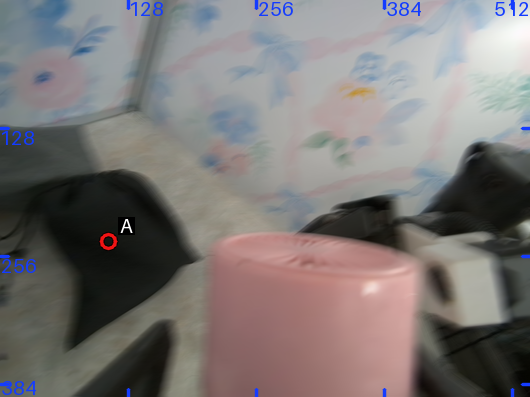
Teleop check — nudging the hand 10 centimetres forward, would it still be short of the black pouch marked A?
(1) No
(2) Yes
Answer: 2
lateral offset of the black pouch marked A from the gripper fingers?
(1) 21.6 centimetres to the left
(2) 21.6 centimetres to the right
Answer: 1
